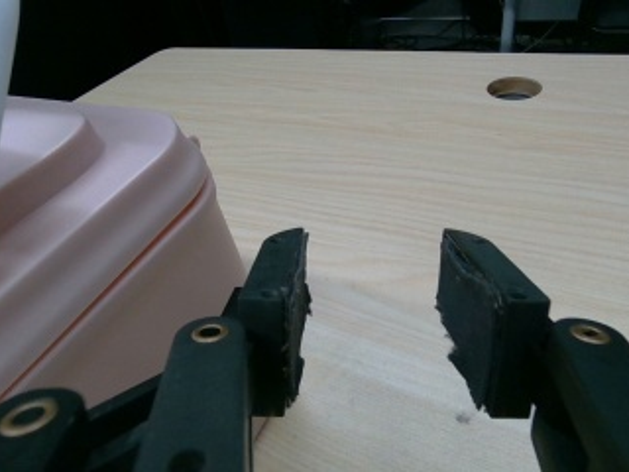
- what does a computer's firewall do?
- filters network traffic to block unwanted connections
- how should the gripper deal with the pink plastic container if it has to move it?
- grip it gently and keep it level
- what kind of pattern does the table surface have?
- light wood grain
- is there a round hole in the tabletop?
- yes, there's a round hole near the far side of the table.
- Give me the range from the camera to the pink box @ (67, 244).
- 10.7 centimetres.
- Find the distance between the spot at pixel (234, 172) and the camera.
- 38.2 centimetres.
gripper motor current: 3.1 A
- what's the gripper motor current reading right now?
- the gripper motor current is 3.1 A.
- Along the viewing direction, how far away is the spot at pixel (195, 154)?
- 13.8 centimetres.
